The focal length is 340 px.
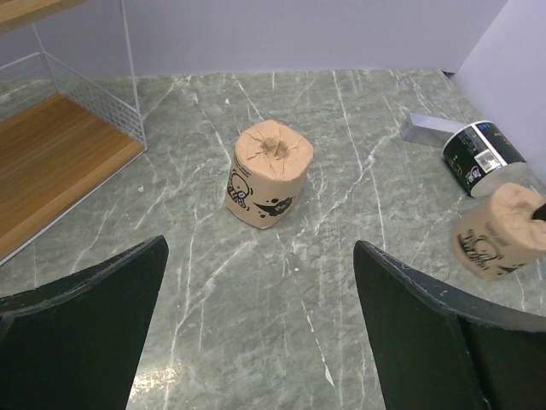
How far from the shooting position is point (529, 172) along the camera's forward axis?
70.2cm

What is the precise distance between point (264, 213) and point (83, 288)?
1.238 feet

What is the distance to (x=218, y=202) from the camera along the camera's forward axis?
51.0 centimetres

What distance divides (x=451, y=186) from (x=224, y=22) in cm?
52.5

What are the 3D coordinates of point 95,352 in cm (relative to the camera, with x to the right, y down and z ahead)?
(-4.9, 4.0, 9.1)

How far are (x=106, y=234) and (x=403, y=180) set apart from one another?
0.500 metres

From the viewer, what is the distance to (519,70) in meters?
0.744

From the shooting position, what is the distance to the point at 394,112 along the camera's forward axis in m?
0.729

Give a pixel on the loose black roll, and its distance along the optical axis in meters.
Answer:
(482, 154), 0.570 meters

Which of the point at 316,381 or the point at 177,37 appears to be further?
the point at 177,37

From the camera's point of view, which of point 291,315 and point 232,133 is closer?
point 291,315

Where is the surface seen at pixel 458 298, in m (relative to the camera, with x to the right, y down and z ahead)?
(0.047, 0.023, 0.083)

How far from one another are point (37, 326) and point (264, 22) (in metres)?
0.688

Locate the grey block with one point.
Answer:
[431, 128]

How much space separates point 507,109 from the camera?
77.9 cm

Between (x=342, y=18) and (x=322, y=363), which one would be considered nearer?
(x=322, y=363)

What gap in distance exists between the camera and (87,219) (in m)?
0.453

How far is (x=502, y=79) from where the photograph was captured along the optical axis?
78.1cm

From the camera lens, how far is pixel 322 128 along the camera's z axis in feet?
2.139
